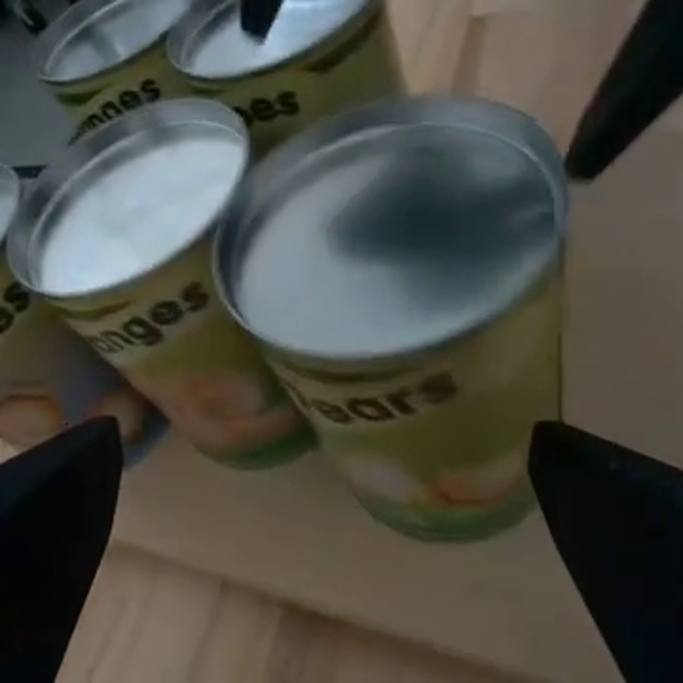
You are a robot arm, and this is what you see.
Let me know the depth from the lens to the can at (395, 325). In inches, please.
~4.2 inches.

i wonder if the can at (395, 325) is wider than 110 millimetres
No.

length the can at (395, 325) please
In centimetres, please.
~10.9 centimetres.

